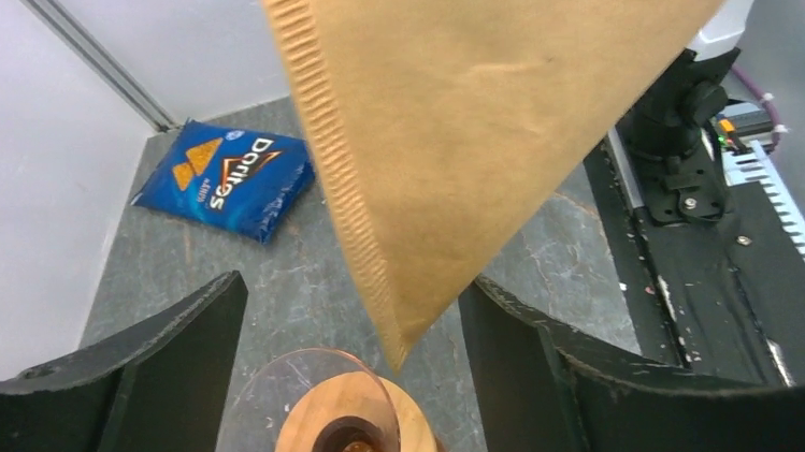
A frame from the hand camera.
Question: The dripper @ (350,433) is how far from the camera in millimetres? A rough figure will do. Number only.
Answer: 337

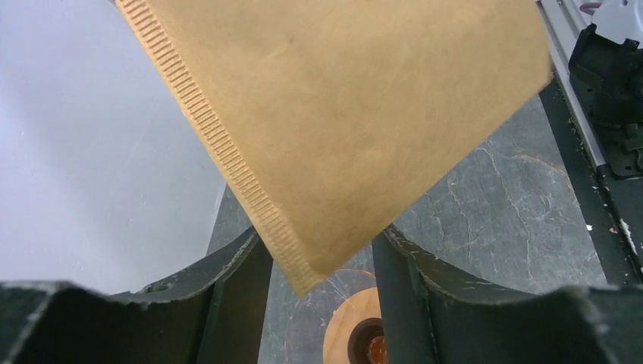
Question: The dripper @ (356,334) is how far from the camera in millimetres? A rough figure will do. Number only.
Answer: 341

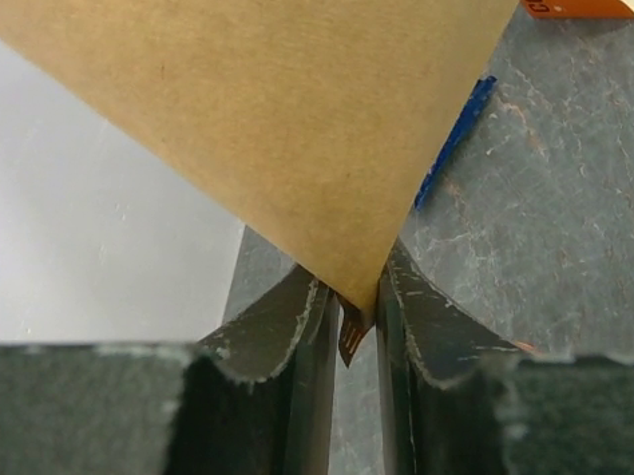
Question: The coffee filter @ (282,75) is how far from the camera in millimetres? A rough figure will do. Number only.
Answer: 106

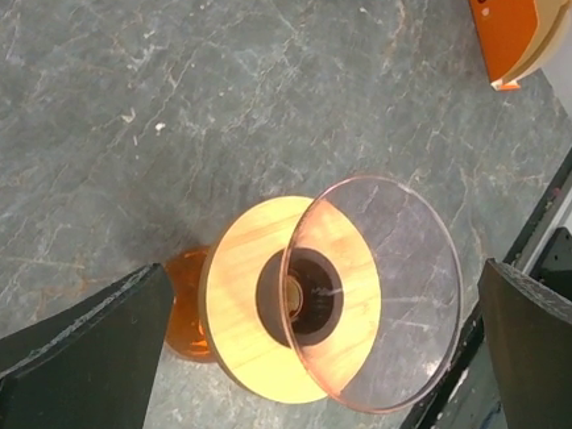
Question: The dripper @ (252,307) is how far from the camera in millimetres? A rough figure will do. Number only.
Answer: 316

